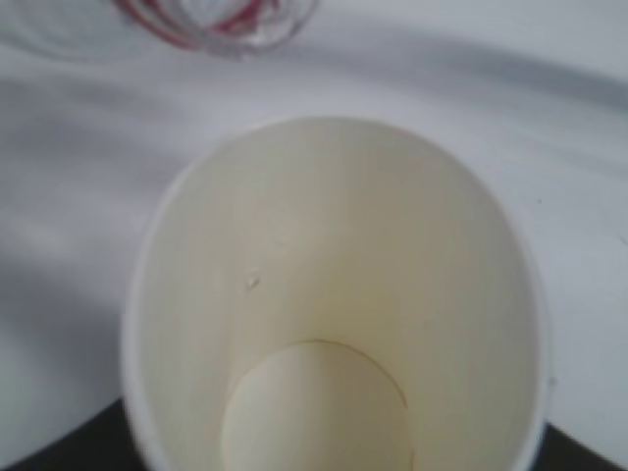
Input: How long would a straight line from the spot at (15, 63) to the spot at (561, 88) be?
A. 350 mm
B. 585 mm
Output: A. 350 mm
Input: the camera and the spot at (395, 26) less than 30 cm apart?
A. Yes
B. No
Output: B. No
